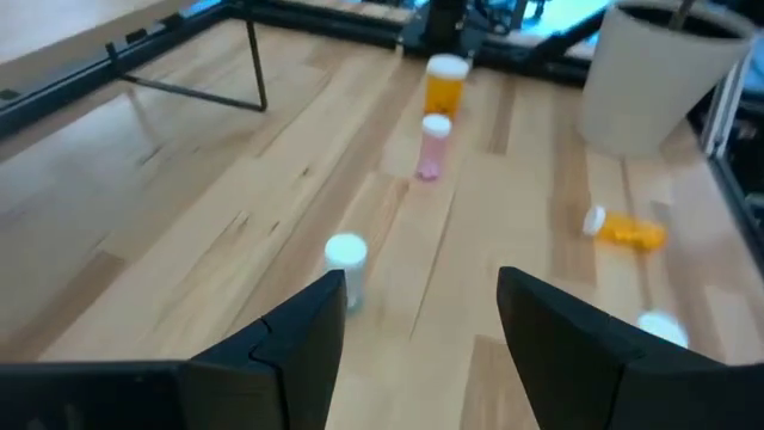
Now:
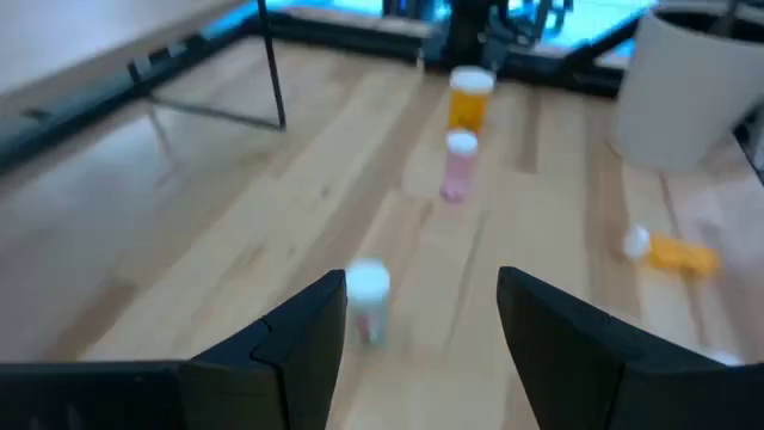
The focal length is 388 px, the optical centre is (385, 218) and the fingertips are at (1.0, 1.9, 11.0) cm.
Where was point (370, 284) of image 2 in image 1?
[349, 255]
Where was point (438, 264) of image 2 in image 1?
[413, 239]
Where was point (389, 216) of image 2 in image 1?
[368, 195]
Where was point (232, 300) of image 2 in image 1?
[217, 271]
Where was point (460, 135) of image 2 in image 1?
[435, 119]
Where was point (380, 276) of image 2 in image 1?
[358, 249]
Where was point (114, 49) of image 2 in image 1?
[92, 28]
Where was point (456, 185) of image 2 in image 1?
[431, 166]
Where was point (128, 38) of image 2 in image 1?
[106, 18]
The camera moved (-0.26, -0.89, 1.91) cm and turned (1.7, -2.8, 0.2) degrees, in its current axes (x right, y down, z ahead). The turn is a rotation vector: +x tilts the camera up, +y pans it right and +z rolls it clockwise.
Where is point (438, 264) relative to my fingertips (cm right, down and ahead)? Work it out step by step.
Match in image 1: (413, 239)
Lens distortion: small
With the camera's turn undone = (413, 239) rotated by (-1.7, 2.8, -0.2) degrees = (432, 251)
Parallax in y = 251 - 264 = -13 px
Pixels from centre = 251 - 218 = 33 px
Depth = (focal length * move down - pixels from centre * move ahead) / parallax = (388 * (-0.89) - 33 * 1.91) / (-13) = (-345.32 - 63.03) / (-13) = -408.35 / (-13) = 31.4 cm
Right of the camera = (x - centre x) * depth / focal length = (438 - 385) * 31.4 / 388 = 4.3 cm
Down from the camera = (y - centre y) * depth / focal length = (264 - 218) * 31.4 / 388 = 3.7 cm
From the fingertips = (right, down, depth) - fingertips = (4.3, 3.7, 31.4) - (1.0, 1.9, 11.0) = (3.3, 1.8, 20.4) cm
Would the fingertips close on that exact spot? no
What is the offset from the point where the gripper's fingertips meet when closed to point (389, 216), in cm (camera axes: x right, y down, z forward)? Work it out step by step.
Match in image 1: (368, 195)
Lens distortion: small
With the camera's turn undone = (368, 195) rotated by (-1.7, 2.8, -0.2) degrees = (387, 207)
Parallax in y = 207 - 216 = -9 px, too small to triangulate
Depth by eye: about 35.1 cm
Right of the camera = (x - centre x) * depth / focal length = (389 - 385) * 35.1 / 388 = 0.4 cm
Down from the camera = (y - centre y) * depth / focal length = (216 - 218) * 35.1 / 388 = -0.2 cm
From the fingertips = (right, down, depth) - fingertips = (0.4, -0.2, 35.1) - (1.0, 1.9, 11.0) = (-0.6, -2.1, 24.1) cm
Would the fingertips close on that exact spot? no
